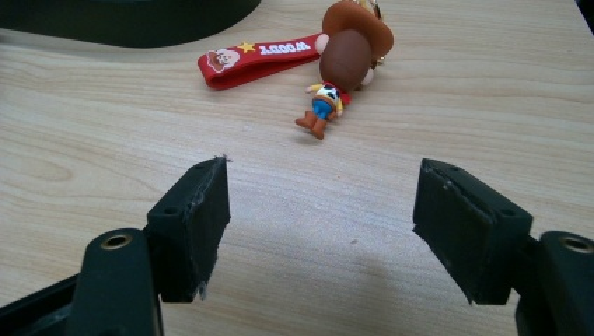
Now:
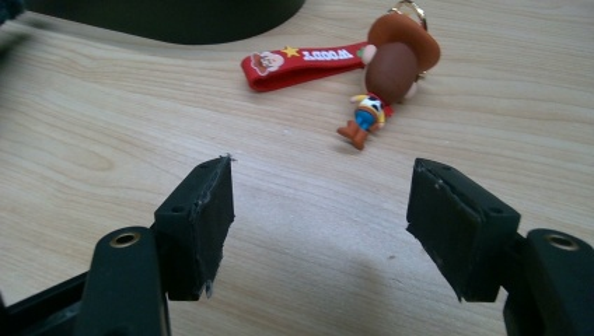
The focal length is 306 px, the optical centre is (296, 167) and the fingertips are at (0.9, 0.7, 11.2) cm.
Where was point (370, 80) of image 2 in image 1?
[324, 69]
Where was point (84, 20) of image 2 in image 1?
[37, 30]
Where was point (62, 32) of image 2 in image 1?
[15, 45]
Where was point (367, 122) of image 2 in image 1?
[325, 111]
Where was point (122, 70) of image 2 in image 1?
[79, 78]
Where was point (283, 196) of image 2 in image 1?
[245, 191]
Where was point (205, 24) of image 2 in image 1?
[159, 26]
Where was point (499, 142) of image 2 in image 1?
[457, 120]
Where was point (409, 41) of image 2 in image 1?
[361, 28]
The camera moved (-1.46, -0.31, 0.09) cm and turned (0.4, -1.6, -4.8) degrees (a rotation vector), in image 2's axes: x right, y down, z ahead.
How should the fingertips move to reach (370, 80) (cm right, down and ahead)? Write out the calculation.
In image 1: (324, 69)
Lens distortion: small
With the camera's turn undone = (324, 69) rotated by (-0.4, 1.6, 4.8) degrees = (341, 74)
Shift in x = 341 − 370 = -29 px
Pixels from centre = 341 − 296 = 45 px
Depth = (focal length × move right − pixels from centre × move ahead) / shift = (306 × (-1.46) − 45 × 0.09) / (-29) = (-446.76 − 4.05) / (-29) = -450.81 / (-29) = 15.5 cm
Right of the camera = (x − centre x) × depth / focal length = (370 − 296) × 15.5 / 306 = 3.7 cm
Down from the camera = (y − centre y) × depth / focal length = (80 − 167) × 15.5 / 306 = -4.4 cm
Offset = (right, down, depth) − fingertips = (3.7, -4.4, 15.5) − (0.9, 0.7, 11.2) = (2.8, -5.1, 4.3) cm
Between the fingers? no
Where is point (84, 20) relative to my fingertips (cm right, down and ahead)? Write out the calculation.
In image 1: (37, 30)
Lens distortion: small
With the camera's turn undone = (37, 30) rotated by (-0.4, 1.6, 4.8) degrees = (64, 15)
Shift in x = 64 − 84 = -20 px
Pixels from centre = 64 − 296 = -232 px
Depth = (focal length × move right − pixels from centre × move ahead) / shift = (306 × (-1.46) − (-232) × 0.09) / (-20) = (-446.76 − (-20.88)) / (-20) = -425.88 / (-20) = 21.3 cm
Right of the camera ≈ -14.9 cm
Down from the camera ≈ -10.4 cm
Offset = (right, down, depth) − fingertips = (-14.9, -10.4, 21.3) − (0.9, 0.7, 11.2) = (-15.8, -11.1, 10.1) cm
Between the fingers? no
